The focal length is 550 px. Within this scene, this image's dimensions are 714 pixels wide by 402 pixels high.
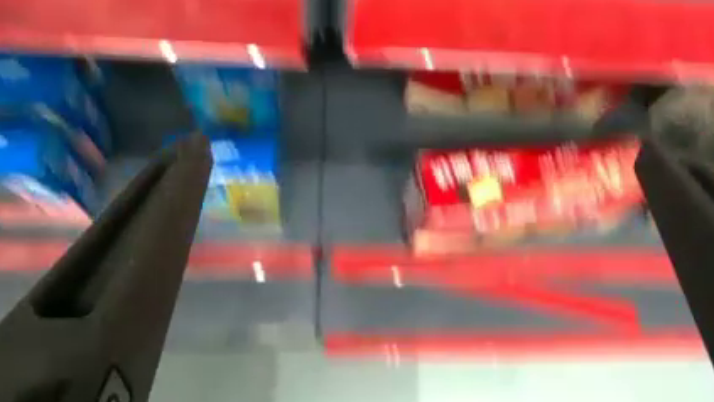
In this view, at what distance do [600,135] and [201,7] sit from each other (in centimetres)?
59.0

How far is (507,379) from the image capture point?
3.325ft

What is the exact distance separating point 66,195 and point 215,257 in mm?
167

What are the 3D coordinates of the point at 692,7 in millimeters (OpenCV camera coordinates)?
(156, -90, 241)

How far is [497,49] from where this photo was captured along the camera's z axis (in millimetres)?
248

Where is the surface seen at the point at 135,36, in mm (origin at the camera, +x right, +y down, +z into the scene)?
(-94, -71, 238)

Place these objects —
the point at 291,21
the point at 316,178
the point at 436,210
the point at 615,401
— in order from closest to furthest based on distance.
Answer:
the point at 291,21, the point at 436,210, the point at 316,178, the point at 615,401

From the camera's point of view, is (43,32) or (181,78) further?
(181,78)

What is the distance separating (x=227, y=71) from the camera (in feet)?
1.734

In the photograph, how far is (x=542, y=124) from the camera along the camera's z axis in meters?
0.695

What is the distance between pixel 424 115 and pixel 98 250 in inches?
24.63

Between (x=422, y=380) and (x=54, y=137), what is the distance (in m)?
0.736

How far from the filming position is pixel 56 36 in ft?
0.778

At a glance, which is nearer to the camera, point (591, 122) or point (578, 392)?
point (591, 122)

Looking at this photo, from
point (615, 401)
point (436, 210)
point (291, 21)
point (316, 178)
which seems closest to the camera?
point (291, 21)

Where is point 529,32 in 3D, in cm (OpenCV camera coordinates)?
(7.9, -7.7, 24.5)

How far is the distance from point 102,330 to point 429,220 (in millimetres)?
472

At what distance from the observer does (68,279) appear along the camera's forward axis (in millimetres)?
86

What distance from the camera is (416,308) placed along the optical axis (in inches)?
30.87

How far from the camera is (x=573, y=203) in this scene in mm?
545

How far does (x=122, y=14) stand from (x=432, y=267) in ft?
1.582

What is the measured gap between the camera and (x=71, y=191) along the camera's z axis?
553mm

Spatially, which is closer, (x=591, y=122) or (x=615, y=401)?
(x=591, y=122)
